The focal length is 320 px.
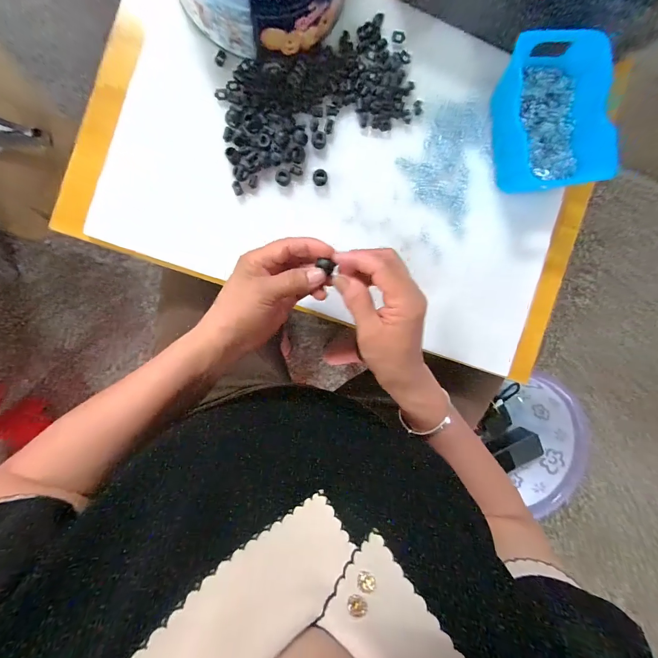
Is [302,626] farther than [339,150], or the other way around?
[339,150]

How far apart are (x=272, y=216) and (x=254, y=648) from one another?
0.359 metres

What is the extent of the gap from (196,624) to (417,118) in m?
0.472

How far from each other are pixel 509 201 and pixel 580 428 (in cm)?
51.6

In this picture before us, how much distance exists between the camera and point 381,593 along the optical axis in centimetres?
16.1

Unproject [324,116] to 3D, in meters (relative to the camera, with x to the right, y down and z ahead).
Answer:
(-0.006, -0.241, 0.359)

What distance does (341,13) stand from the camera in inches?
14.13

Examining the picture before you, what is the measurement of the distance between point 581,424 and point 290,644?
2.338ft

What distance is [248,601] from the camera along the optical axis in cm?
14.7

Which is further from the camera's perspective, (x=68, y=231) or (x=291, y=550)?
(x=68, y=231)

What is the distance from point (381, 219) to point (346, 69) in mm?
171

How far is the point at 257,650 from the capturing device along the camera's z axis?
0.134m

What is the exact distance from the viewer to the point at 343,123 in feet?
1.188

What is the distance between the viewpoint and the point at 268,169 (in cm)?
35.4

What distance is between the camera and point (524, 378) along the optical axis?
1.387 ft

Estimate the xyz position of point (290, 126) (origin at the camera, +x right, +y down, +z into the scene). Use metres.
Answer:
(-0.043, -0.225, 0.352)

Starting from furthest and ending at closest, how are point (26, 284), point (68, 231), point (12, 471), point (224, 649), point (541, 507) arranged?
point (26, 284)
point (541, 507)
point (68, 231)
point (12, 471)
point (224, 649)

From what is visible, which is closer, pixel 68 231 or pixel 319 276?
pixel 319 276

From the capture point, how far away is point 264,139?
346 mm

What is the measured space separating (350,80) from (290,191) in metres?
0.142

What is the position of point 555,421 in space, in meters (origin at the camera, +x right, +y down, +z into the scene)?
(0.483, 0.198, 0.676)

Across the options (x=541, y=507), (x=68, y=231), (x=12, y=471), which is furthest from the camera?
(x=541, y=507)

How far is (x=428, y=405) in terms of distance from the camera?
298mm
